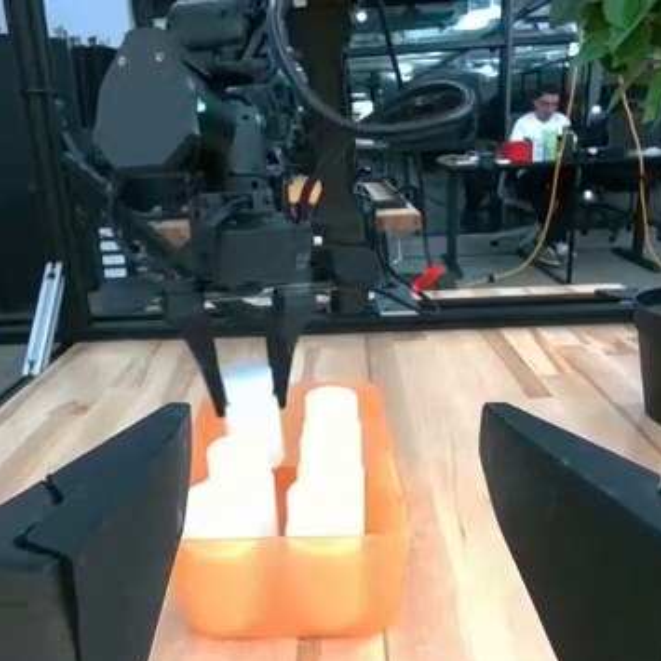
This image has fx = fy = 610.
sideways and up-down end effector shift to the orange basket at (x=269, y=587)	left: 22 millimeters, down: 153 millimeters
range to the orange basket at (x=269, y=587)	282 millimeters
